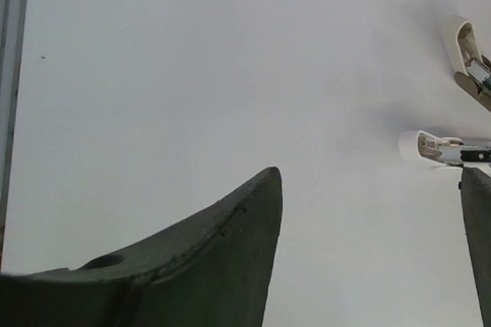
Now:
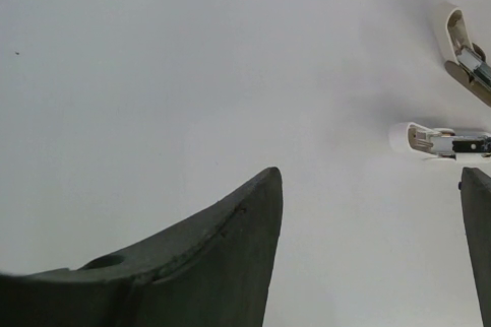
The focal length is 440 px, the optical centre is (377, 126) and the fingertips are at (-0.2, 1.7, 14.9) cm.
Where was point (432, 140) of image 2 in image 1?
[441, 149]
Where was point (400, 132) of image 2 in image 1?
[409, 140]
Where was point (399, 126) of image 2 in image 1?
[408, 134]
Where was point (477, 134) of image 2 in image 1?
[485, 144]
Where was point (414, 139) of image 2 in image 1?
[423, 147]
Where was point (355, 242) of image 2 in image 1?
[362, 247]
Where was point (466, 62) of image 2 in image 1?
[475, 74]
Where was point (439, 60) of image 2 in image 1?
[449, 71]
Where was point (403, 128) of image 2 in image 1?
[412, 136]
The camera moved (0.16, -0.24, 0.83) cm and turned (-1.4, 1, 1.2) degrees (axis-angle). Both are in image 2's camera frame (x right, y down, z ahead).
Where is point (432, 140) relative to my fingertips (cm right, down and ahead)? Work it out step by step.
Same point in image 1: (441, 149)
Lens distortion: small
With the camera's turn undone = (441, 149) rotated by (1.4, -1, -1.2) degrees = (433, 137)
Disparity in y = 137 − 140 = -3 px, too small to triangulate
Depth by eye ≈ 36.0 cm
Right of the camera = (x − centre x) × depth ÷ focal length = (432 − 377) × 36.0 ÷ 440 = 4.5 cm
Down from the camera = (y − centre y) × depth ÷ focal length = (140 − 126) × 36.0 ÷ 440 = 1.1 cm
Offset = (right, down, depth) − fingertips = (4.5, 1.1, 36.0) − (-0.2, 1.7, 14.9) = (4.7, -0.6, 21.1) cm
Between the fingers? no
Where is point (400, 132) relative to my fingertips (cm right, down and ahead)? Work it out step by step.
Same point in image 1: (409, 140)
Lens distortion: small
With the camera's turn undone = (409, 140) rotated by (1.4, -1, -1.2) degrees = (401, 129)
Disparity in y = 129 − 132 = -3 px, too small to triangulate
Depth by eye ≈ 35.0 cm
Right of the camera = (x − centre x) × depth ÷ focal length = (400 − 377) × 35.0 ÷ 440 = 1.8 cm
Down from the camera = (y − centre y) × depth ÷ focal length = (132 − 126) × 35.0 ÷ 440 = 0.5 cm
Offset = (right, down, depth) − fingertips = (1.8, 0.5, 35.0) − (-0.2, 1.7, 14.9) = (2.0, -1.2, 20.1) cm
Between the fingers? no
